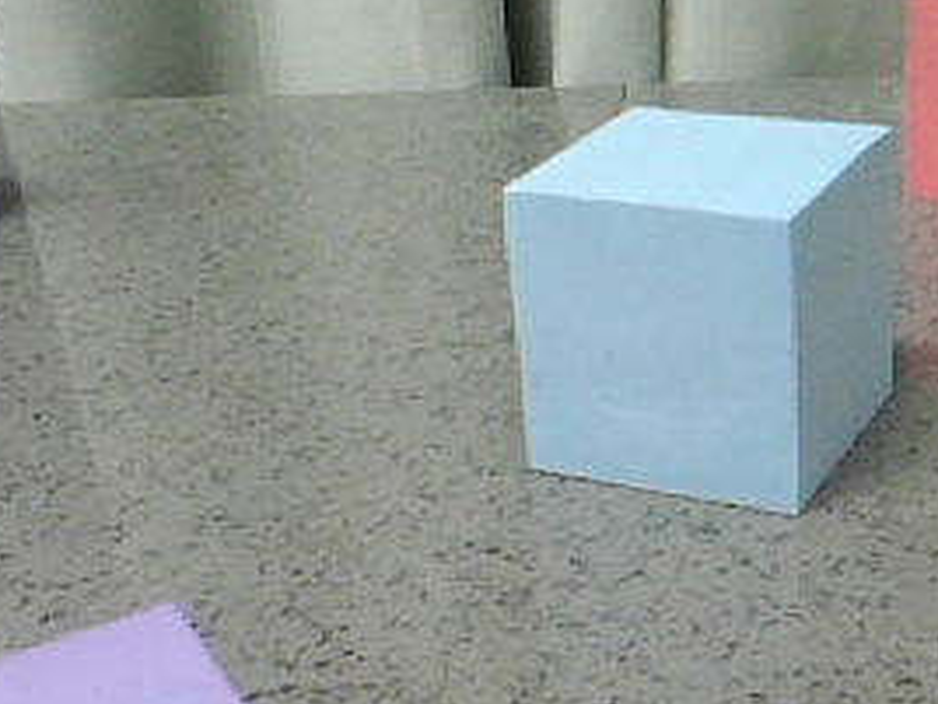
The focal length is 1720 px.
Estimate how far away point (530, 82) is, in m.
0.646
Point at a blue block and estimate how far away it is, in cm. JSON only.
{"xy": [698, 257], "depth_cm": 32.0}
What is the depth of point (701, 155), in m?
0.346
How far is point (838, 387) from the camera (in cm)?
34.5
